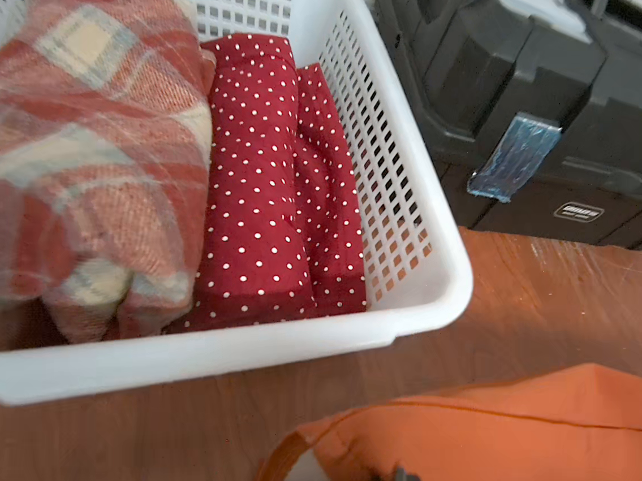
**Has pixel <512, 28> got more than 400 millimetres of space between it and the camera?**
no

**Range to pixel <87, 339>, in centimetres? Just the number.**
21.7

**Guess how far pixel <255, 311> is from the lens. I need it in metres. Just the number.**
0.230

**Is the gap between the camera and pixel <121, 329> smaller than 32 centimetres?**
yes

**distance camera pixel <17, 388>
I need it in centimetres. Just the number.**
14.4

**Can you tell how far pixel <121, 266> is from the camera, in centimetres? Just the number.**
18.5

